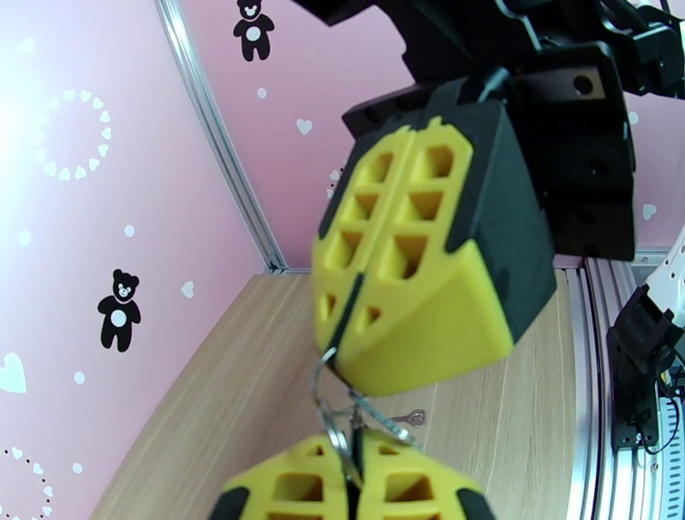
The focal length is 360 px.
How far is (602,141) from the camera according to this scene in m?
0.076

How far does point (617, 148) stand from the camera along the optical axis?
0.073 meters

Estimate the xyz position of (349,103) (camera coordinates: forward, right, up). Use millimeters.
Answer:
(600, -1, 296)

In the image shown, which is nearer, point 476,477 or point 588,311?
point 476,477

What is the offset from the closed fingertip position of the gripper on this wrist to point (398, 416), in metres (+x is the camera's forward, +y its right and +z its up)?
(0.356, 0.062, -0.149)

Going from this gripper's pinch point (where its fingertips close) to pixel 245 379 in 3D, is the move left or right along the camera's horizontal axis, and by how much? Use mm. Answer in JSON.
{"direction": "left", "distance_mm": 186}

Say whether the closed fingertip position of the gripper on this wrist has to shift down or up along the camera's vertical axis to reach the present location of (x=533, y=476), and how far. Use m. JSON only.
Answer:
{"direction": "down", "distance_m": 0.190}

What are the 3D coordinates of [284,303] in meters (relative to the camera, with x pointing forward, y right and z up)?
(0.736, -0.136, -0.074)

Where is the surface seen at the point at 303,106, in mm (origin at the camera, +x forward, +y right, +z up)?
(638, -90, 310)

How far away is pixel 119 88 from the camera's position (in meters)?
0.520

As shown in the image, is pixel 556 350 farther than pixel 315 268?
Yes

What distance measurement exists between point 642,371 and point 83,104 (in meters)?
0.938

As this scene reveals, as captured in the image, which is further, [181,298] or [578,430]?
[181,298]

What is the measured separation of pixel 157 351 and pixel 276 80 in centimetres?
57.8

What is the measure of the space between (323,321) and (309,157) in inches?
26.37

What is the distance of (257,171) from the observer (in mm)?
781

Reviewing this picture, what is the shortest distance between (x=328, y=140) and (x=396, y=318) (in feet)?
2.139

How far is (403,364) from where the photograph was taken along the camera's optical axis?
0.075 metres

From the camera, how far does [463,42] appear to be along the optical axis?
9.2 centimetres

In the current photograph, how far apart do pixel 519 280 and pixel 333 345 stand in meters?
0.044

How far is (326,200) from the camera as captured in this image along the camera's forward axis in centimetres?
75.7

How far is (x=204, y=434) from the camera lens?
19.95 inches

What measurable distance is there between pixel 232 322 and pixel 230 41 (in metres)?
0.600

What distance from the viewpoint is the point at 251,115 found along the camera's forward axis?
0.692 m

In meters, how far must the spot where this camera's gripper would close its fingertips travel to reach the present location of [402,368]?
0.031

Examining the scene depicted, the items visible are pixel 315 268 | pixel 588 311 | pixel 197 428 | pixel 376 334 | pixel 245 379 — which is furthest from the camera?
pixel 245 379

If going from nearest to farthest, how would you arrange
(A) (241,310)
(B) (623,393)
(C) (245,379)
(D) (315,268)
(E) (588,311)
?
(D) (315,268) < (B) (623,393) < (E) (588,311) < (C) (245,379) < (A) (241,310)
